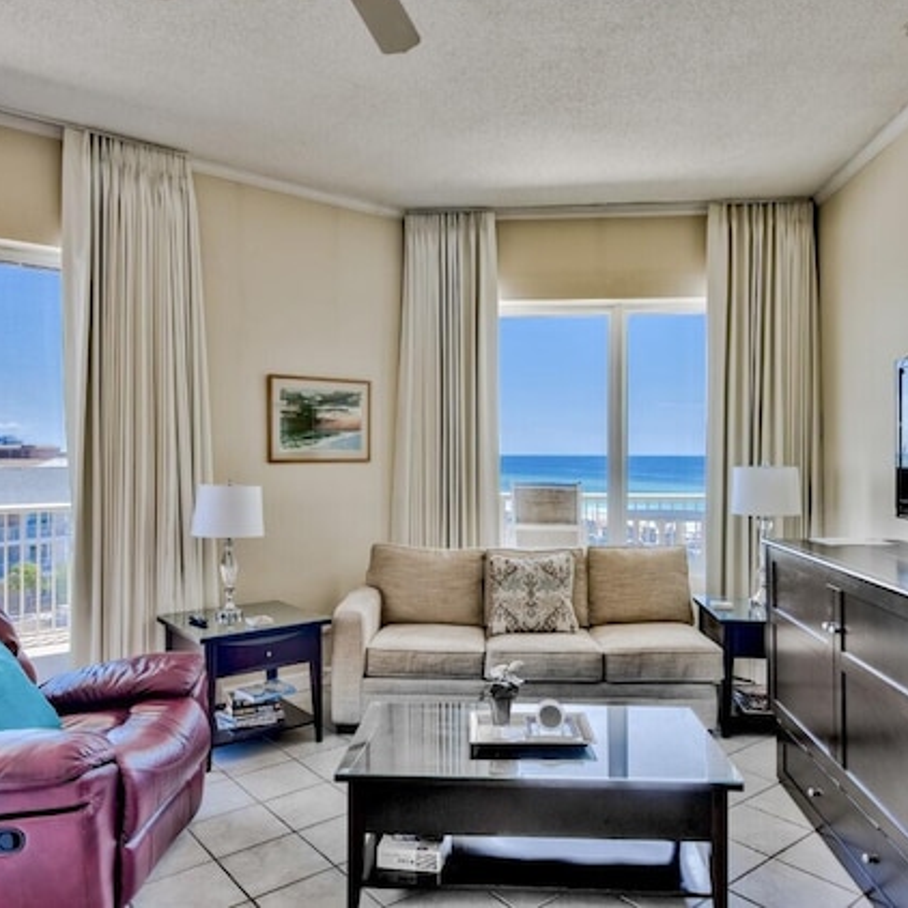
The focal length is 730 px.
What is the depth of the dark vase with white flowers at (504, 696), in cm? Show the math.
Edges: (504, 662), (506, 725)
True size ≈ 21.4 cm
Size in pixels = √((506 − 504)² + (725 − 662)²) = 63 px
Distance = focal length × true size ÷ size in pixels = 730 × 21.4 ÷ 63 = 248.0 cm
